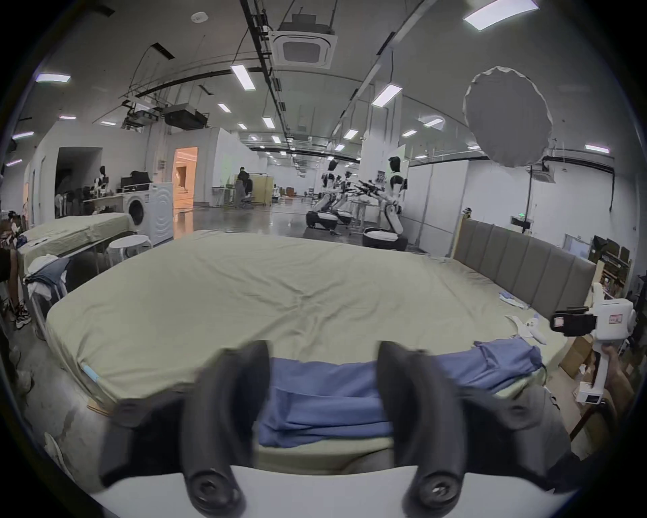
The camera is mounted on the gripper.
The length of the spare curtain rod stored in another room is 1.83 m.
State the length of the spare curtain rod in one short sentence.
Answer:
The spare curtain rod is 1.83 m long.
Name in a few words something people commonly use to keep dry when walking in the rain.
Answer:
An umbrella or a raincoat
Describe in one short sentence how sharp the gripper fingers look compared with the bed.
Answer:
The gripper fingers look blurrier than the bed, especially at their tips.
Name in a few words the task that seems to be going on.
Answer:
Handling or folding fabric on a bed
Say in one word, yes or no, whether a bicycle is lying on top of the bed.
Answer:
No
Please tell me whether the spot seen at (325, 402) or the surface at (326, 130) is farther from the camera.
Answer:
The surface at (326, 130).
